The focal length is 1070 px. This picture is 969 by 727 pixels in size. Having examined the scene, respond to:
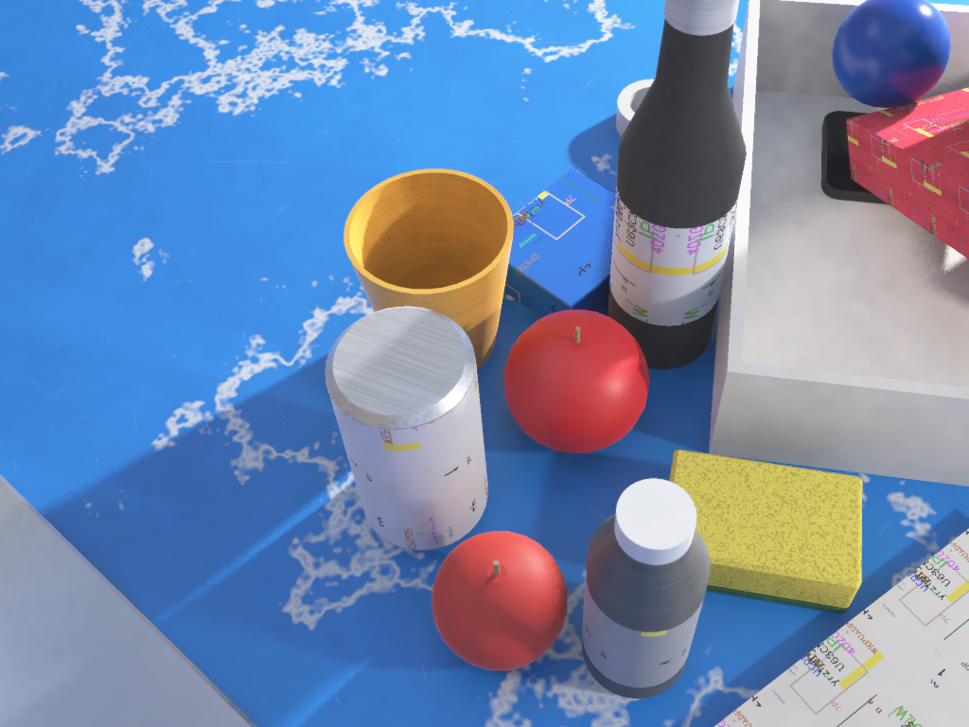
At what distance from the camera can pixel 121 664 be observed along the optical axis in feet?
1.659

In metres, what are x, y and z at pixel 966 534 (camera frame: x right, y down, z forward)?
(0.236, 0.084, 0.525)

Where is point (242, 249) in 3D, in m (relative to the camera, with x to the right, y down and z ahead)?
(-0.152, -0.072, 0.675)

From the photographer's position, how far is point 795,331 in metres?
0.612

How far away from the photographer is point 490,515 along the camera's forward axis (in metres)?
0.556

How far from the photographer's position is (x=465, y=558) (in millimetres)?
483

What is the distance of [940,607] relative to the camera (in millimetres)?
504

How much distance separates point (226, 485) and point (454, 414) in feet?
0.577

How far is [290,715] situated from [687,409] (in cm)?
26.0

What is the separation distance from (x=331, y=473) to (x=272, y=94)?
12.61 inches

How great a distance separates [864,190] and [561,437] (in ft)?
0.898

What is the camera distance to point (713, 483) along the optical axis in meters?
0.522

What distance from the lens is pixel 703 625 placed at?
51.5 cm

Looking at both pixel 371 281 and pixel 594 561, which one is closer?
pixel 594 561

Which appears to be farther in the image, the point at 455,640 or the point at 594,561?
the point at 455,640

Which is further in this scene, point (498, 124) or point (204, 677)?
point (498, 124)

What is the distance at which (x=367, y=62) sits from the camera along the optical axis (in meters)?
0.777

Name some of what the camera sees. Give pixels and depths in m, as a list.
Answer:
- sponge (776, 529): 0.506 m
- cup (434, 248): 0.611 m
